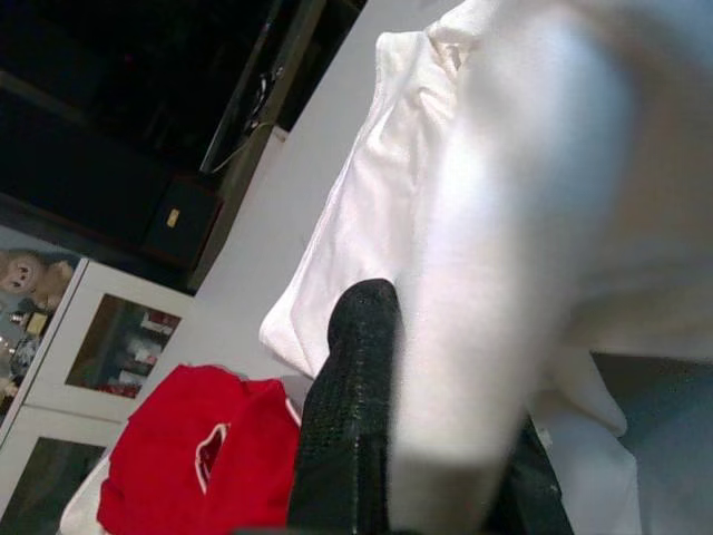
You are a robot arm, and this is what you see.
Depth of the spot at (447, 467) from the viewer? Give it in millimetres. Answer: 62 mm.
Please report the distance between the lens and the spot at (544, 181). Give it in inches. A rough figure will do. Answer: 3 in.
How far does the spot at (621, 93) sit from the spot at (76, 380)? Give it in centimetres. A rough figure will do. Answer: 129 cm.
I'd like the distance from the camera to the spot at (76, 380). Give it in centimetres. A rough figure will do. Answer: 109 cm.
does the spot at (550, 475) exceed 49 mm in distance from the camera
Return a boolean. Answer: True
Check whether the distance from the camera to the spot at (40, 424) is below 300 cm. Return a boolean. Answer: True
